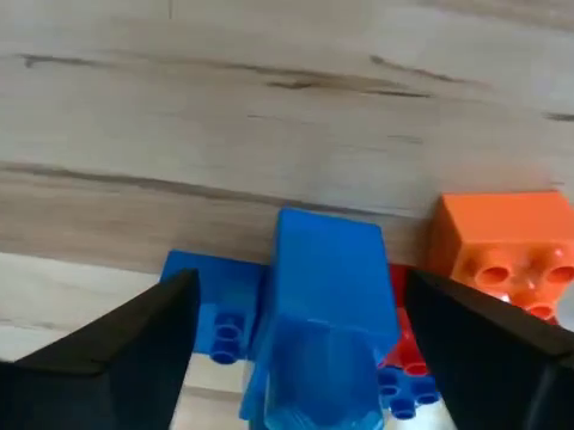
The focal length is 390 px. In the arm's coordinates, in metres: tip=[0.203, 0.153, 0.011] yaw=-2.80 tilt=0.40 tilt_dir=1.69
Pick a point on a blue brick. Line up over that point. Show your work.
Blue brick: pixel (325, 298)
Where the gripper would land: (307, 282)
Error right in the image: about 0.003 m
Error up in the image: about 0.009 m (as if seen from straight overhead; perspective puts the point's pixel below the landing spot)
Image right, in the arm's axes = (cos(yaw), sin(yaw)) = (cos(-2.80), sin(-2.80)) = (-0.942, -0.335)
Image up, in the arm's axes = (-sin(yaw), cos(yaw)) = (0.335, -0.942)
Move = error right * image right + error up * image up = 0.003 * (-0.942, -0.335) + 0.009 * (0.335, -0.942) = (0.000, -0.009) m
New position = tip + move = (0.203, 0.153) + (0.000, -0.009) = (0.203, 0.144) m
Length of the move = sqrt(0.000^2 + (-0.009)^2) = 0.009 m
Lined up before the move (within 0.02 m)? 0.009 < 0.02, so yes
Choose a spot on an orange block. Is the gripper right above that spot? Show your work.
Orange block: pixel (512, 253)
Where the gripper would land: (307, 282)
Error right in the image: about 0.051 m
Error up in the image: about 0.013 m
Image right, in the arm's axes = (cos(yaw), sin(yaw)) = (cos(-2.80), sin(-2.80)) = (-0.942, -0.335)
Image up, in the arm's axes = (-sin(yaw), cos(yaw)) = (0.335, -0.942)
Move = error right * image right + error up * image up = 0.051 * (-0.942, -0.335) + 0.013 * (0.335, -0.942) = (-0.044, -0.029) m
New position = tip + move = (0.203, 0.153) + (-0.044, -0.029) = (0.159, 0.124) m
Length of the move = sqrt((-0.044)^2 + (-0.029)^2) = 0.053 m
Lined up (within 0.02 m)? 0.053 >= 0.02, so no
